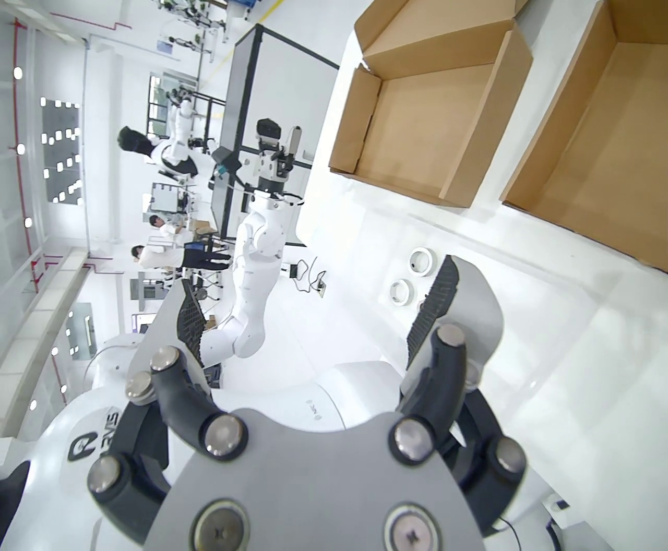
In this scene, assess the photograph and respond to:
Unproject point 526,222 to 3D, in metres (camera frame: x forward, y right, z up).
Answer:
(0.296, 0.260, 0.058)

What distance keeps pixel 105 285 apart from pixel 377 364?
647.1 centimetres

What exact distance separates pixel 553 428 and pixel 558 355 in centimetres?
8.4

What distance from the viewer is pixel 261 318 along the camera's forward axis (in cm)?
66.5

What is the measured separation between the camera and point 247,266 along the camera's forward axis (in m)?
0.572

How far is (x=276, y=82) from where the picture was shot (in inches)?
31.76

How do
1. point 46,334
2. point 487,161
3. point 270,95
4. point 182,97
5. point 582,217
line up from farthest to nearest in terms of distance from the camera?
point 46,334
point 182,97
point 270,95
point 487,161
point 582,217

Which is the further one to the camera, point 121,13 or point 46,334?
point 46,334

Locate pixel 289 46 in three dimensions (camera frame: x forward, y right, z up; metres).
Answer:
(0.781, -0.093, 0.726)

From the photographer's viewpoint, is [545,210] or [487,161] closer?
[545,210]

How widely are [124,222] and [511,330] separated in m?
6.556

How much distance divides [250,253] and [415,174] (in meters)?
0.376

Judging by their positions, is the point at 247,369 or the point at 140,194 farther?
the point at 140,194

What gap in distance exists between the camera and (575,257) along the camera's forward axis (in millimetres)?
252

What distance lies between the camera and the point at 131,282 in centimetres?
534.6

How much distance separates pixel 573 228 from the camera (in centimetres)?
25.2

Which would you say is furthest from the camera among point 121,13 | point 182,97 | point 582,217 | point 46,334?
point 46,334

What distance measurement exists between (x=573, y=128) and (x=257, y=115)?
0.839 m

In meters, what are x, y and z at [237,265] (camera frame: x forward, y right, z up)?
(0.591, -0.193, 0.007)

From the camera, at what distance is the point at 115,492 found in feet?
0.187

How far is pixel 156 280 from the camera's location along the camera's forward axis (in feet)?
18.096

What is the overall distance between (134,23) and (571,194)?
21.343 ft

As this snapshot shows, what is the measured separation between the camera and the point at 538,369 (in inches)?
10.91
